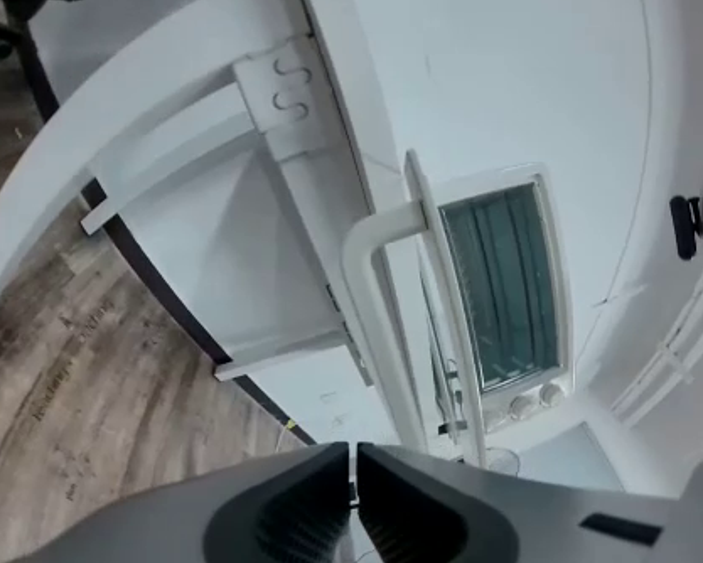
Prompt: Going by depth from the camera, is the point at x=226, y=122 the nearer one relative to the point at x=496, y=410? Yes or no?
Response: No.

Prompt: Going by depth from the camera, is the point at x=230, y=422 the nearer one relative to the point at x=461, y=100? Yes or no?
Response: No.

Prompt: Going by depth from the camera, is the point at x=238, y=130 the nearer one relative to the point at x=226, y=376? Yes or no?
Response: Yes.

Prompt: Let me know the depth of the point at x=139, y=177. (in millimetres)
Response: 576

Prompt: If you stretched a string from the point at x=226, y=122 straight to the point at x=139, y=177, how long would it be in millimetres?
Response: 294

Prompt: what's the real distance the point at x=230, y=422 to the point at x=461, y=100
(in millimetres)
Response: 1398

